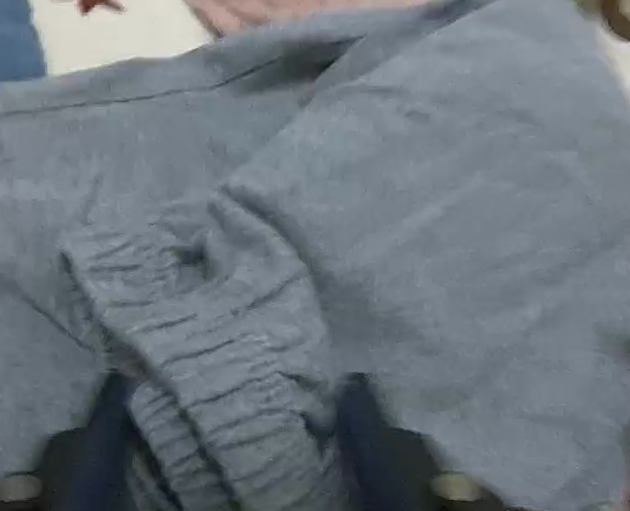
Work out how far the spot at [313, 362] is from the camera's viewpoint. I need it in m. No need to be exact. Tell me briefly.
The z-distance from the camera to the spot at [313, 362] is 0.12 m.
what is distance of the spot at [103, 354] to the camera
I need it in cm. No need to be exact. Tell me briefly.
The spot at [103, 354] appears at a camera distance of 13 cm.
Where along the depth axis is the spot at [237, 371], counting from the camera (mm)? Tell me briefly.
The spot at [237, 371] lies at roughly 116 mm from the camera.
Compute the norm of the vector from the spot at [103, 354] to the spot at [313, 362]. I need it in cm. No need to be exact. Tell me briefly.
Going straight from the spot at [103, 354] to the spot at [313, 362] covers 6 cm.
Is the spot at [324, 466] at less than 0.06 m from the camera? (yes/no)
No.
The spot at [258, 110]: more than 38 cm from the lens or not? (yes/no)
No.
